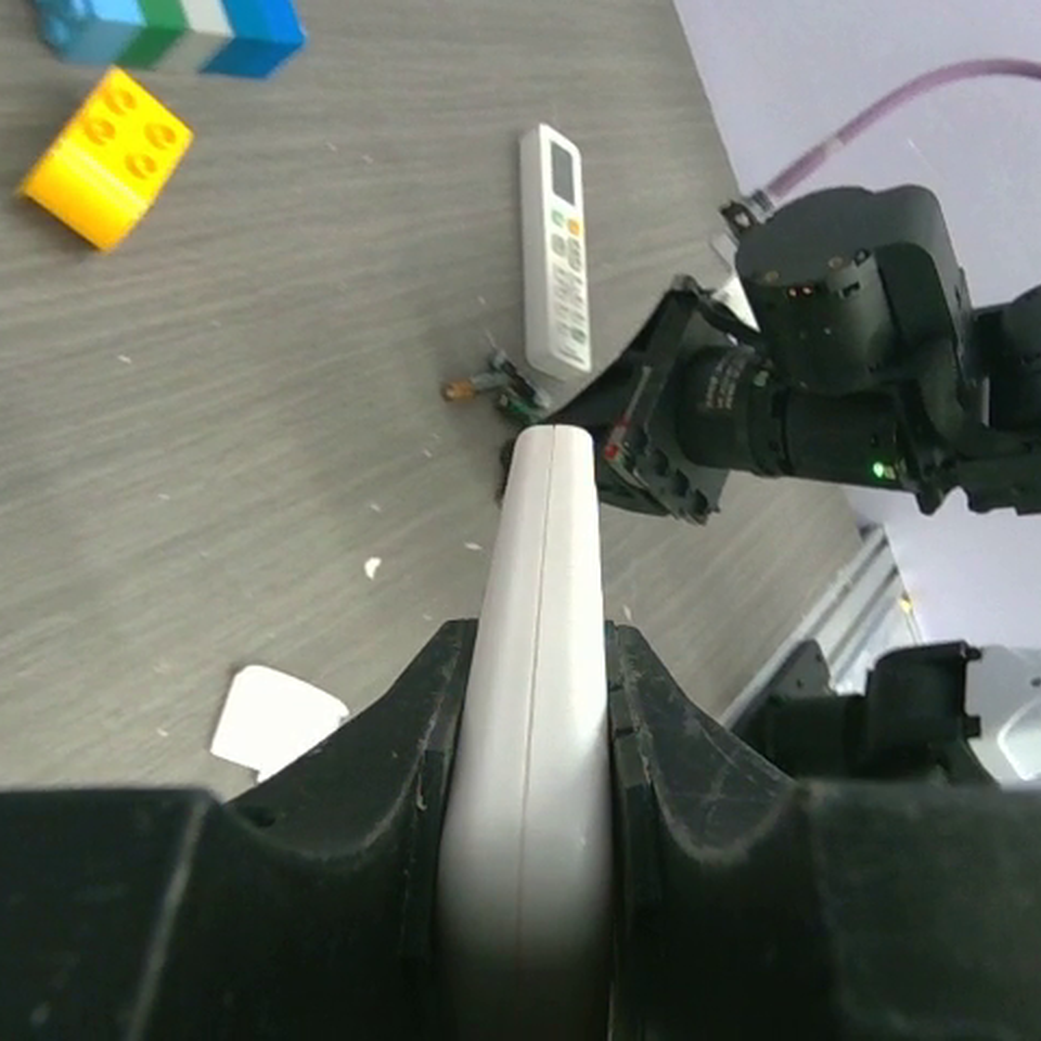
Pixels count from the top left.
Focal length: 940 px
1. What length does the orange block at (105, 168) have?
5.6 centimeters.
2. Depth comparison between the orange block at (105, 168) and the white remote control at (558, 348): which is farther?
The white remote control.
